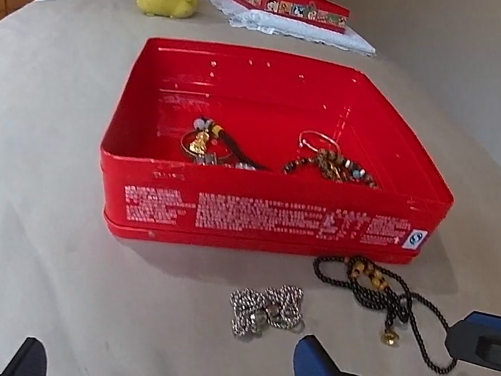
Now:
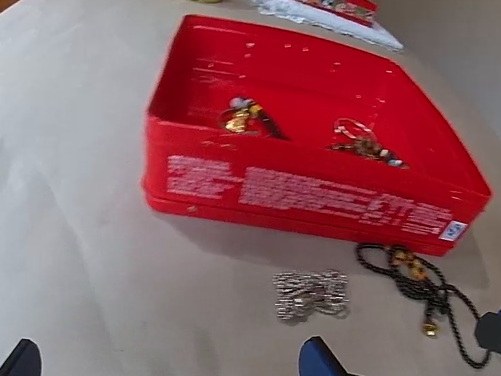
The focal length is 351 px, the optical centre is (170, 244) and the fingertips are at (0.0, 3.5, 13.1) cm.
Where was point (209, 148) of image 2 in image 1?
[160, 178]
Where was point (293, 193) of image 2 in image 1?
[245, 214]
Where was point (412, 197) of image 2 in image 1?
[367, 210]
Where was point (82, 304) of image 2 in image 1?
[52, 327]
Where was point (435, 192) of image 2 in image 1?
[392, 203]
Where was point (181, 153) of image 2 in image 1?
[135, 184]
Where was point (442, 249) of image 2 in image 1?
[405, 258]
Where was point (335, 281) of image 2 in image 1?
[290, 296]
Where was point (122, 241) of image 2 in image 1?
[87, 267]
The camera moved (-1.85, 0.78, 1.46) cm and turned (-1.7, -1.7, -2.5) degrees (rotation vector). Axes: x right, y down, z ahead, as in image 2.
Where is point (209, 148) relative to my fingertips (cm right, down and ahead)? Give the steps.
Same point in image 1: (160, 178)
Lens distortion: small
Corrected for the turn = (160, 178) rotated by (1.7, 1.7, 2.5) degrees = (174, 167)
Disparity in x = 174 − 209 = -35 px
Pixels from centre = 174 − 170 = 4 px
Depth = (focal length × move right − pixels from centre × move ahead) / disparity = (351 × (-1.85) − 4 × 1.46) / (-35) = (-649.35 − 5.84) / (-35) = -655.19 / (-35) = 18.7 cm
Right of the camera = (x − centre x) × depth / focal length = (209 − 170) × 18.7 / 351 = 2.1 cm
Down from the camera = (y − centre y) × depth / focal length = (148 − 244) × 18.7 / 351 = -5.1 cm
From the fingertips = (right, down, depth) − fingertips = (2.1, -5.1, 18.7) − (0.0, 3.5, 13.1) = (2.1, -8.6, 5.6) cm
Would the fingertips close on that exact spot? no
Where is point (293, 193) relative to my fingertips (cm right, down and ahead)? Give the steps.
Same point in image 1: (245, 214)
Lens distortion: too large to triangulate
Depth by eye ≈ 19.6 cm
Right of the camera ≈ 7.2 cm
Down from the camera ≈ -3.0 cm
From the fingertips = (right, down, depth) − fingertips = (7.2, -3.0, 19.6) − (0.0, 3.5, 13.1) = (7.2, -6.5, 6.5) cm
Would the fingertips close on that exact spot? no
